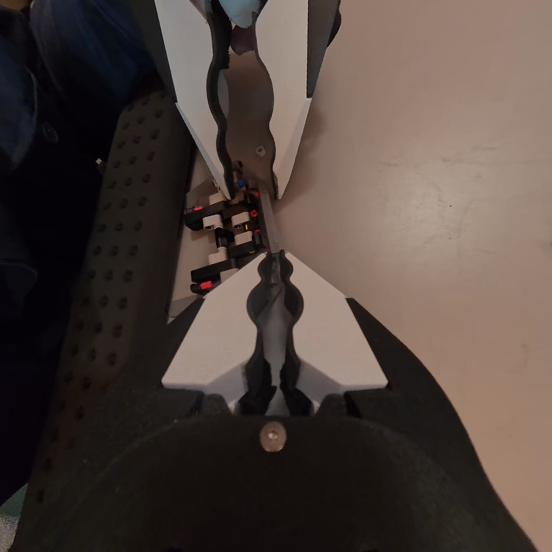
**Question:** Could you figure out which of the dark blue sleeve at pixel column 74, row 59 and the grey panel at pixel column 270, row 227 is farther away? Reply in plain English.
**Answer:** The dark blue sleeve is farther.

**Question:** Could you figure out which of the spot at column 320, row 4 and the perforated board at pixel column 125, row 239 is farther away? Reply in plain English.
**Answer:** The perforated board at pixel column 125, row 239 is farther.

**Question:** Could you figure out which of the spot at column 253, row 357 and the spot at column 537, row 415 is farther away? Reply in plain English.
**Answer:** The spot at column 537, row 415 is farther.

